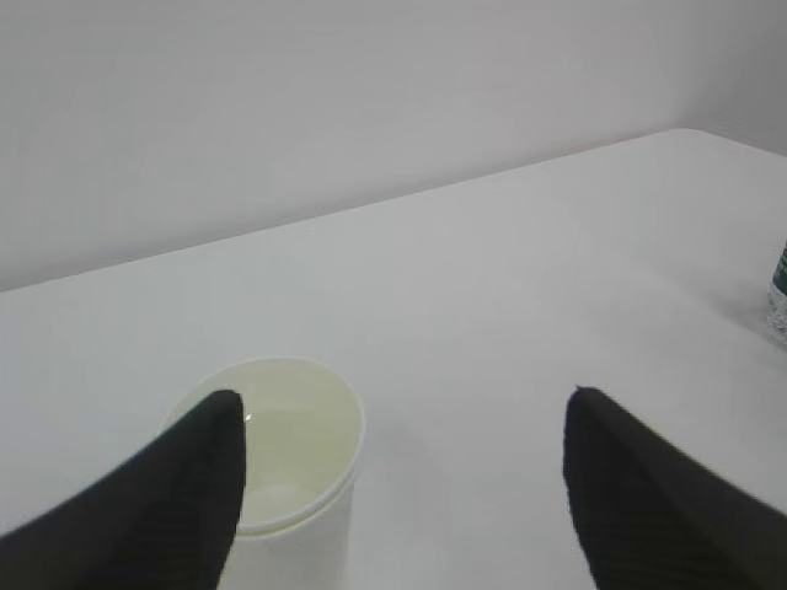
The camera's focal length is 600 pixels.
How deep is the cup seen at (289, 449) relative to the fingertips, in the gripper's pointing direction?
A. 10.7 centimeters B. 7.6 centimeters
A. 10.7 centimeters
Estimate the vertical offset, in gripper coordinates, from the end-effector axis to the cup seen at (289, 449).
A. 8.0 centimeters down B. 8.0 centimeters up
A. 8.0 centimeters down
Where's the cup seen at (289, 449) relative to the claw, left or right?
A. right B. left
B. left
